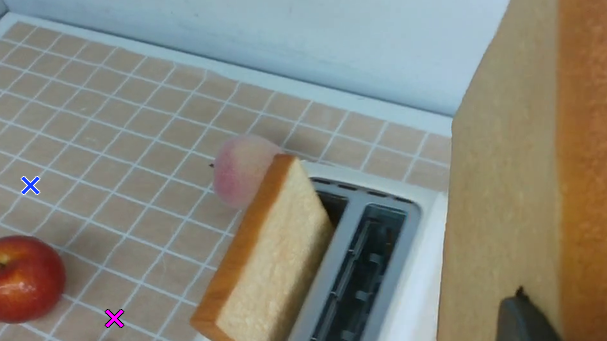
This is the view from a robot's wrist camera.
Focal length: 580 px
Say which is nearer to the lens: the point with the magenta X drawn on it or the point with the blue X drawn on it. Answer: the point with the magenta X drawn on it
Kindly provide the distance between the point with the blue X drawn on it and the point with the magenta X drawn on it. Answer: around 8.8 inches
